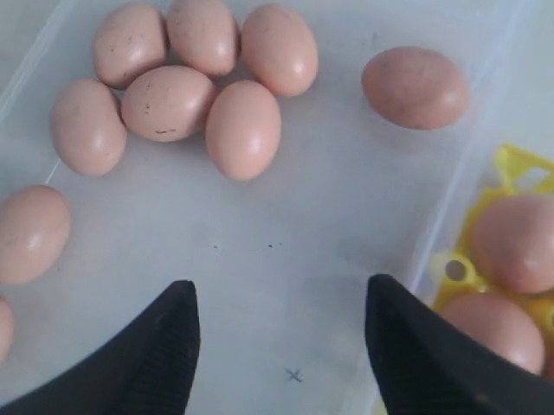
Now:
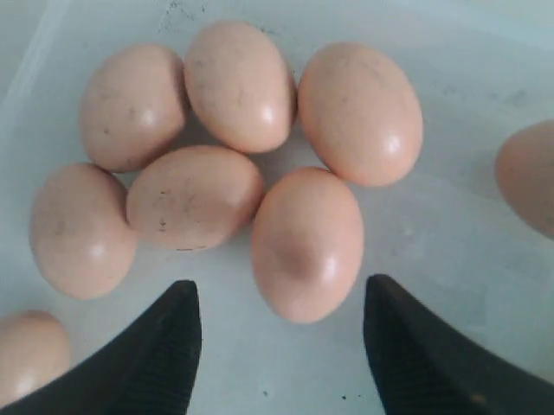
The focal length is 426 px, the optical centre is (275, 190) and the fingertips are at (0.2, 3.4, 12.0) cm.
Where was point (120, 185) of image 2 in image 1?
[117, 96]
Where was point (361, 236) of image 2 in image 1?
[279, 127]
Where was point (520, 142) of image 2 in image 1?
[377, 59]
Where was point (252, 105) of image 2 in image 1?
[211, 36]
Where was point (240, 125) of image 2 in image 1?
[202, 50]
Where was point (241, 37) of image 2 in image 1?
out of view
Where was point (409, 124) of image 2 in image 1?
[308, 53]
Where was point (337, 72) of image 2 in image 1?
[263, 14]
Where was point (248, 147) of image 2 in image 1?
[207, 69]
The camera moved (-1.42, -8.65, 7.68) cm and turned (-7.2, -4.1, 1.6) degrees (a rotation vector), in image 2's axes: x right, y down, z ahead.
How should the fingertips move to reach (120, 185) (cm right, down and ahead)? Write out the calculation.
Match in image 1: (117, 96)
Lens distortion: small
Without the rotation = (117, 96) rotated by (7.2, 4.1, -1.6) degrees = (143, 45)
Disparity in y = 45 - 185 = -140 px
Pixels from centre = 45 - 190 = -145 px
Depth = (focal length * move down - pixels from centre * move ahead) / disparity = (426 * (-8.65) - (-145) * 7.68) / (-140) = (-3684.9 - (-1113.6)) / (-140) = -2571.3 / (-140) = 18.4 cm
Right of the camera = (x - centre x) * depth / focal length = (120 - 275) * 18.4 / 426 = -6.7 cm
Down from the camera = (y - centre y) * depth / focal length = (185 - 190) * 18.4 / 426 = -0.2 cm
From the fingertips = (right, down, depth) - fingertips = (-6.7, -0.2, 18.4) - (0.2, 3.4, 12.0) = (-6.9, -3.6, 6.4) cm
Between the fingers? no
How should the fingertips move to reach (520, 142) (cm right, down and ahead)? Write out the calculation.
Match in image 1: (377, 59)
Lens distortion: small
Without the rotation = (377, 59) rotated by (7.2, 4.1, -1.6) degrees = (411, -9)
Disparity in y = -9 - 142 = -151 px
Pixels from centre = -9 - 190 = -199 px
Depth = (focal length * move down - pixels from centre * move ahead) / disparity = (426 * (-8.65) - (-199) * 7.68) / (-151) = (-3684.9 - (-1528.32)) / (-151) = -2156.58 / (-151) = 14.3 cm
Right of the camera = (x - centre x) * depth / focal length = (520 - 275) * 14.3 / 426 = 8.2 cm
Down from the camera = (y - centre y) * depth / focal length = (142 - 190) * 14.3 / 426 = -1.6 cm
From the fingertips = (right, down, depth) - fingertips = (8.2, -1.6, 14.3) - (0.2, 3.4, 12.0) = (8.0, -5.0, 2.3) cm
Between the fingers? no
